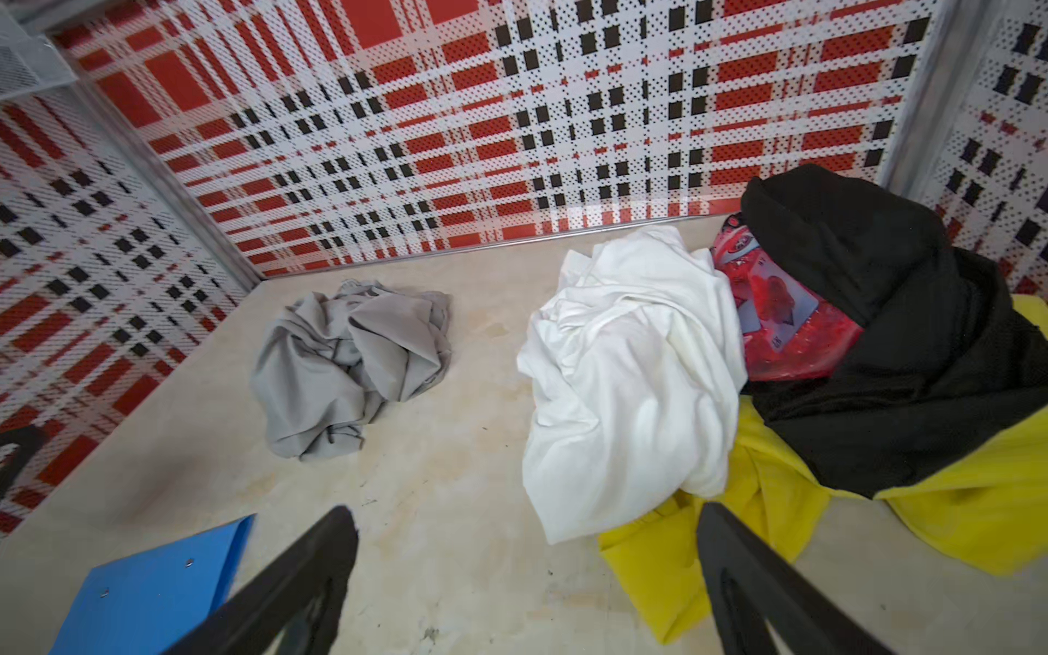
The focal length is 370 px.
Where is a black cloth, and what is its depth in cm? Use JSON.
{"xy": [940, 376], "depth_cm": 20.8}
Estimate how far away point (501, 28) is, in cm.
48.6
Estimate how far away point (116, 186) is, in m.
0.644
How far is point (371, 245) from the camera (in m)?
0.771
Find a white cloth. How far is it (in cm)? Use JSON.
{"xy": [631, 360], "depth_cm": 24.1}
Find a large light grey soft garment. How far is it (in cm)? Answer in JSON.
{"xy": [322, 337], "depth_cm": 43.1}
